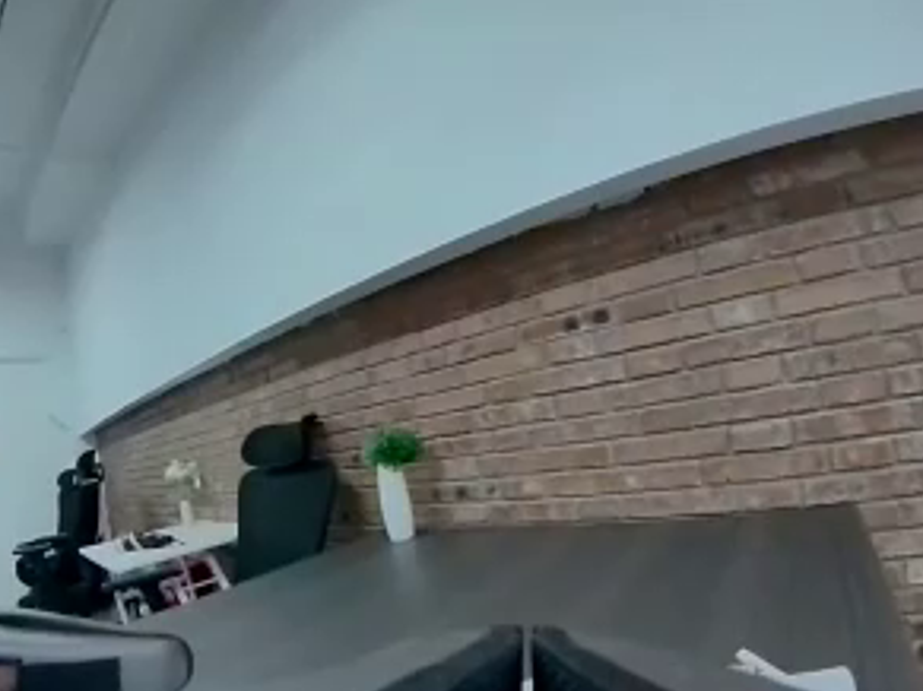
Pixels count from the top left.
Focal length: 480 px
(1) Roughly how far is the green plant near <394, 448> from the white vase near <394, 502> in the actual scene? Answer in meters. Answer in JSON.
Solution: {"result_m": 0.143}
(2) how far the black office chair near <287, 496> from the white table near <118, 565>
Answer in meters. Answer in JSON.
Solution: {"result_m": 0.739}
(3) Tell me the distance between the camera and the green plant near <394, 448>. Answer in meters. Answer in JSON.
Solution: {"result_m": 1.186}
